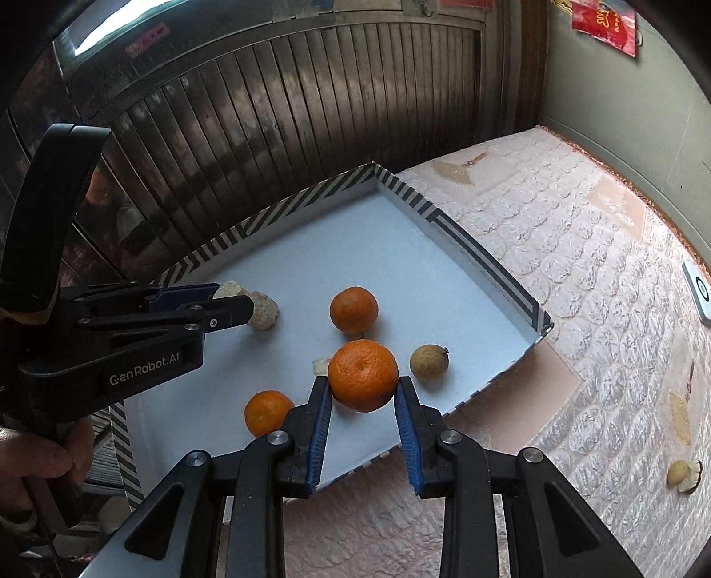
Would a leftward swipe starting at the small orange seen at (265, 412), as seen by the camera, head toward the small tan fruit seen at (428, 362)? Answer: no
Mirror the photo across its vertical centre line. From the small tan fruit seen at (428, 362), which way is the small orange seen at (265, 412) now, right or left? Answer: right
